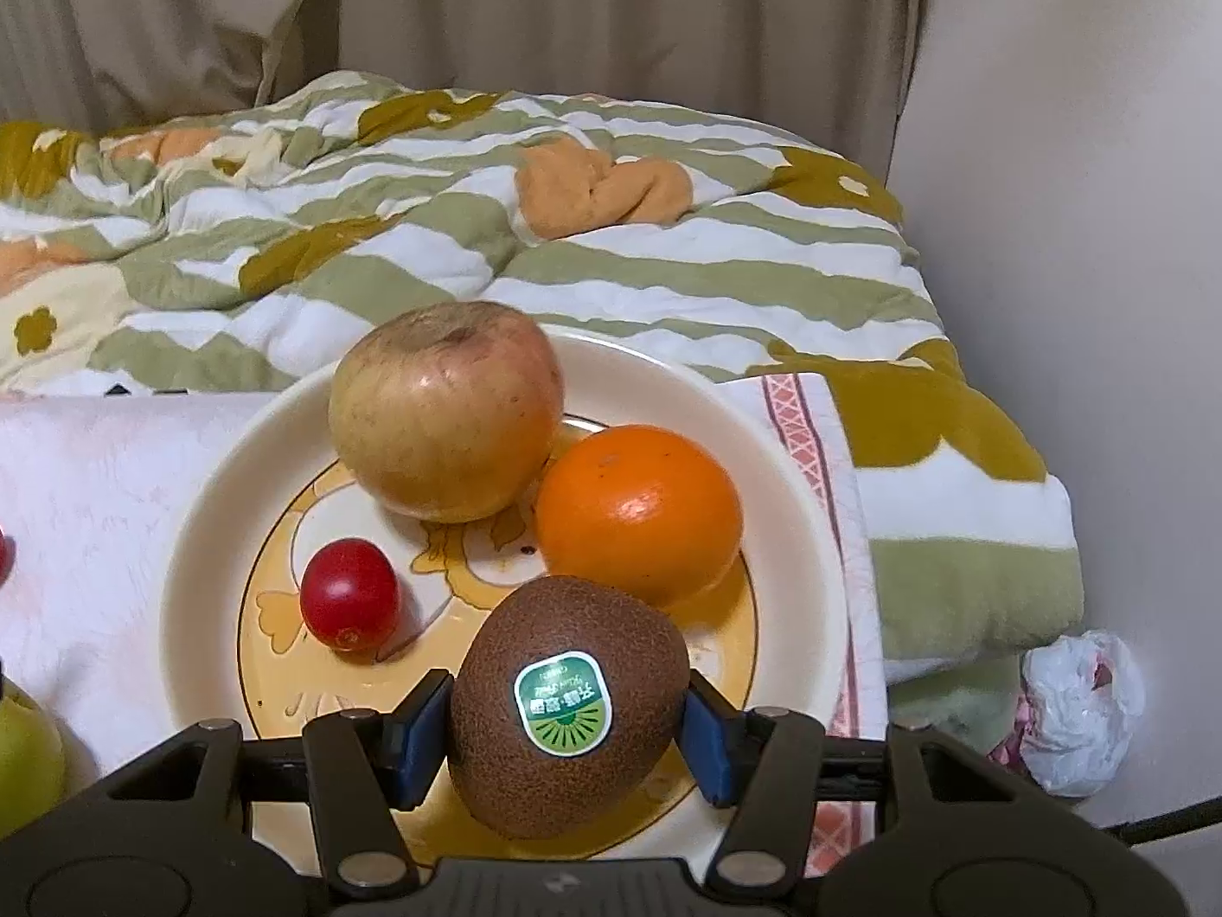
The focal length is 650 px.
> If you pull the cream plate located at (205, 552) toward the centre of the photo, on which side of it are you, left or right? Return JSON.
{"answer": "right"}
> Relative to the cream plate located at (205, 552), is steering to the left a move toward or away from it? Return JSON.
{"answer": "toward"}
